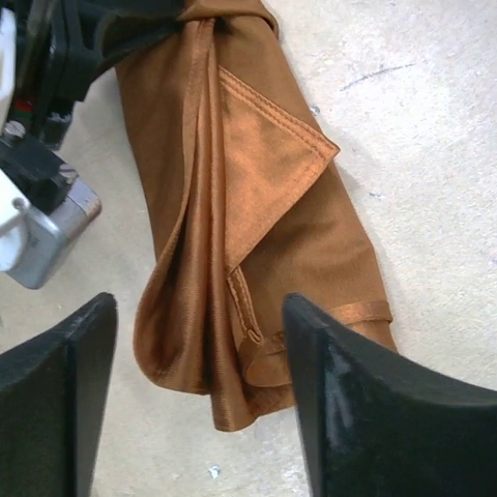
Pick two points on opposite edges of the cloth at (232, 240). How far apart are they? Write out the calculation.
Physical span ≈ 19.7 cm
Opposite edges: (162, 42), (290, 405)
Span in the image = √((290 − 162)² + (405 − 42)²) = 385 px
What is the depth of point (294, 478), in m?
0.205
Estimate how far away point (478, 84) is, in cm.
19.5
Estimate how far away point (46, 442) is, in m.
0.082
